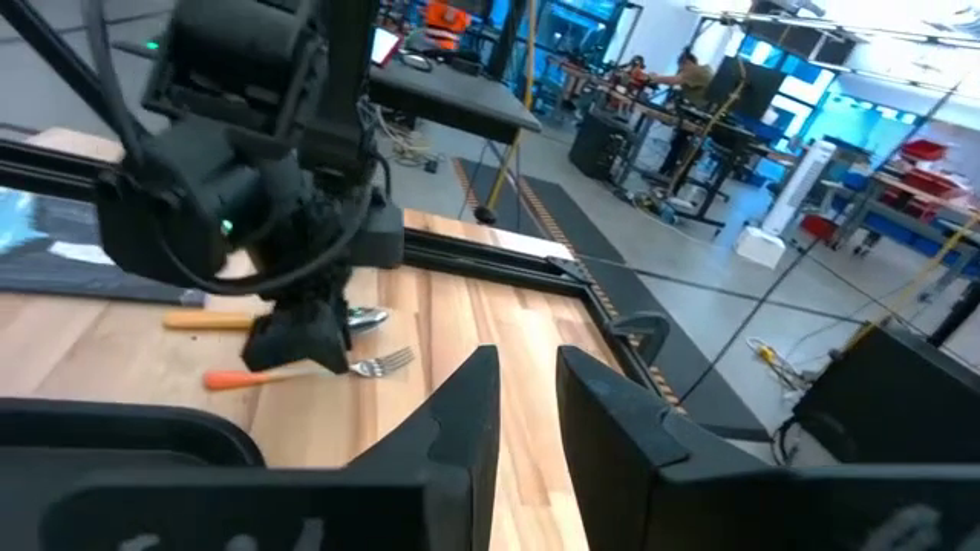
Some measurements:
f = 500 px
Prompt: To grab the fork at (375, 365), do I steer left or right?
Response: Left.

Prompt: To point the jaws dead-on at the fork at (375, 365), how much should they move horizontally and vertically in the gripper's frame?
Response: Left: 11.7 cm and down: 18.8 cm.

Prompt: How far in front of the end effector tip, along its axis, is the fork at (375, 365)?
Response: Approx. 31.8 cm.

